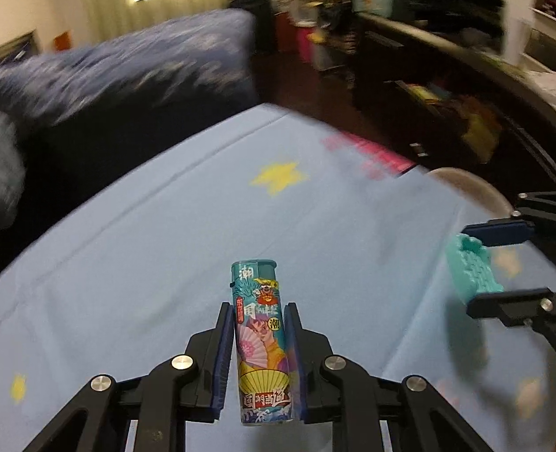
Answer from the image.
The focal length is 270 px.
Comparing how far the spot at pixel (336, 314) and the spot at pixel (246, 37) are from the camera, the farther is the spot at pixel (246, 37).
Measured in 3D, the distance from the spot at pixel (307, 132) to the spot at pixel (336, 314) is 9.5 inches.
In this image, the depth of the spot at pixel (157, 62) is roughly 19.1 inches.
